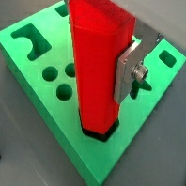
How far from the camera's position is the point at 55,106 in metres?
0.184

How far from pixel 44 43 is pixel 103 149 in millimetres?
166

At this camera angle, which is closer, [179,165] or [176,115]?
[179,165]

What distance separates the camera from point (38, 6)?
0.362m

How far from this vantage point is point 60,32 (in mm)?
250

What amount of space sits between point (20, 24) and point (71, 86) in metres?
0.129

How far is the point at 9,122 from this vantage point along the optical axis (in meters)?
0.220

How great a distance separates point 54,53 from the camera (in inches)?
8.91

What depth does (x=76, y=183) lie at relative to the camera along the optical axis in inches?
7.52

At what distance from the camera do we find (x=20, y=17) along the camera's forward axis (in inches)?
13.19

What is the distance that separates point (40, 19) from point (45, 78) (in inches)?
3.70

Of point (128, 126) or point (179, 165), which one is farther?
point (179, 165)

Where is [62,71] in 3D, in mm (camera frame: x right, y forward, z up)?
(-43, 211, 22)

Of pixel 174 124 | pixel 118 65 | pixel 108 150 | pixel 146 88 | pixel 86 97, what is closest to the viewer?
pixel 118 65

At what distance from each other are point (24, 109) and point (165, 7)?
22.5cm

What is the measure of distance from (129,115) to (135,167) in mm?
65

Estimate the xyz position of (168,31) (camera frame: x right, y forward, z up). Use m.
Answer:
(0.033, 0.064, 0.020)

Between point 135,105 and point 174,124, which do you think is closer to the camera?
point 135,105

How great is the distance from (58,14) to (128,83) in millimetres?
201

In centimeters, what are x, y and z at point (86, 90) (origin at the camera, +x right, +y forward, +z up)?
(-0.5, 12.9, 0.1)

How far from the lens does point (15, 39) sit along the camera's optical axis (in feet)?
0.758

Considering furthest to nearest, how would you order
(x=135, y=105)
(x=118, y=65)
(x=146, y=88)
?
(x=146, y=88) > (x=135, y=105) > (x=118, y=65)

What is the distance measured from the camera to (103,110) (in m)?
0.138
